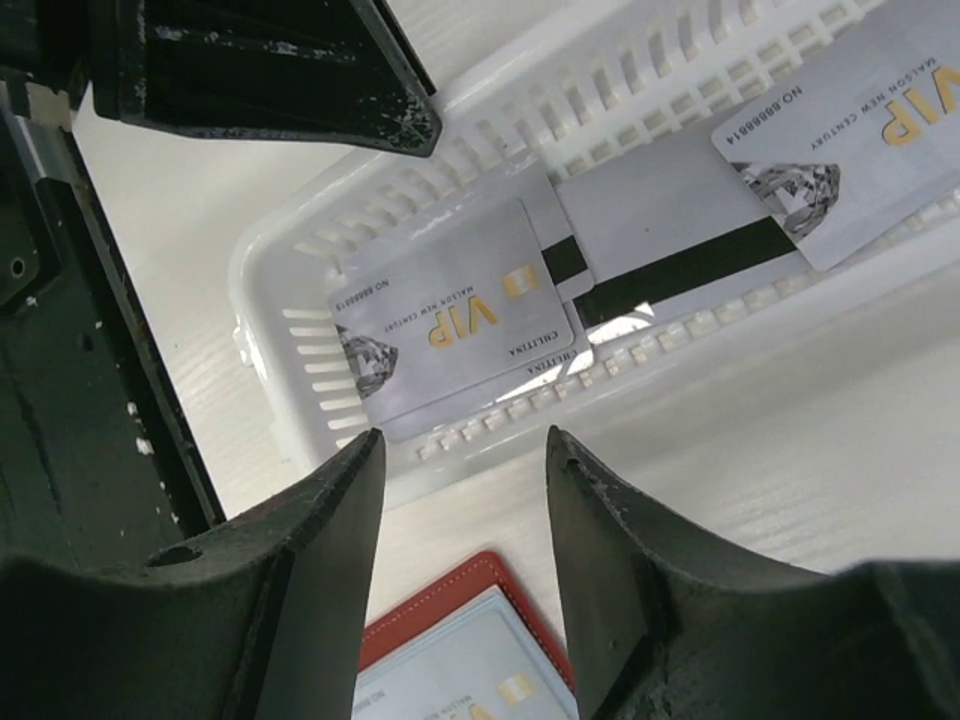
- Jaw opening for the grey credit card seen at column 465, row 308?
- 5.5 cm
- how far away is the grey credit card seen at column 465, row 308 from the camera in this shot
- 21.4 cm
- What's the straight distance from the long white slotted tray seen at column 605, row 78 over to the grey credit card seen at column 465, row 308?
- 9.0 cm
